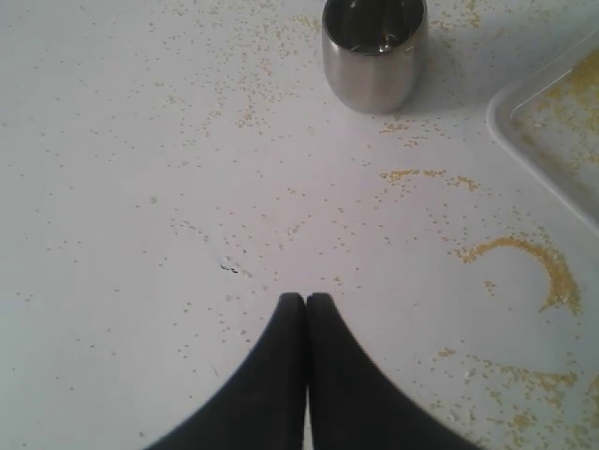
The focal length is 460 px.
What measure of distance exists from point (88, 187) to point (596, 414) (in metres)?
0.383

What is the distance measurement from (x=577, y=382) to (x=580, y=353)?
1.7cm

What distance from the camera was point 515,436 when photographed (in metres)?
0.265

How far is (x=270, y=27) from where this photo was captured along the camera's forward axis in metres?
0.409

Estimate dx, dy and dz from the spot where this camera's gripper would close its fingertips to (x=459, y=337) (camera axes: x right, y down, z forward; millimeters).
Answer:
(98, 51, 169)

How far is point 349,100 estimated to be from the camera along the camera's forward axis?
0.342m

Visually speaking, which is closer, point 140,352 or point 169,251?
point 140,352

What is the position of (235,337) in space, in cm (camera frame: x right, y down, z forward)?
(-4.3, 8.9, 31.2)

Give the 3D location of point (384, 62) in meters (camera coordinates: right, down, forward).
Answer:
(0.056, -0.092, 0.300)

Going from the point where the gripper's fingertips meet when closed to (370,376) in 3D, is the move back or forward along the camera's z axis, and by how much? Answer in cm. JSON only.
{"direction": "back", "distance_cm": 4.1}

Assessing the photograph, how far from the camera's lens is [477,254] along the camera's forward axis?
1.002ft

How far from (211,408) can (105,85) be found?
40.5 centimetres

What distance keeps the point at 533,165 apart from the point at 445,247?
84 millimetres

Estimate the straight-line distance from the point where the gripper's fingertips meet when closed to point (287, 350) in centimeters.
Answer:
3.3

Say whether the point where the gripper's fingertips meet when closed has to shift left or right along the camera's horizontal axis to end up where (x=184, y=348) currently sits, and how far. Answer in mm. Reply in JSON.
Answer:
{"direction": "left", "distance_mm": 79}

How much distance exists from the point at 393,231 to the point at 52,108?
319 mm

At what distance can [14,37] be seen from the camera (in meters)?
0.457

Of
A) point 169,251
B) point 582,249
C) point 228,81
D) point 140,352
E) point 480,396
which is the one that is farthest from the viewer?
point 228,81

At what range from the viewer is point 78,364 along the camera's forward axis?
1.062 feet

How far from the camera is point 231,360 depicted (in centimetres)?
30.7

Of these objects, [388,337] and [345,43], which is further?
[345,43]

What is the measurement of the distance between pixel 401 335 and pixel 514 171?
0.454ft

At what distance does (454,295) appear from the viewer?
0.298 metres

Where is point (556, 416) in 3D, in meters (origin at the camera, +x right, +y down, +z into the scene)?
(0.147, 0.121, 0.265)

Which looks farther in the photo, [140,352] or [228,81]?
[228,81]

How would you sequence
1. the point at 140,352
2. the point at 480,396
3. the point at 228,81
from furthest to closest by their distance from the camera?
the point at 228,81, the point at 140,352, the point at 480,396

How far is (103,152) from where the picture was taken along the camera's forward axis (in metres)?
0.388
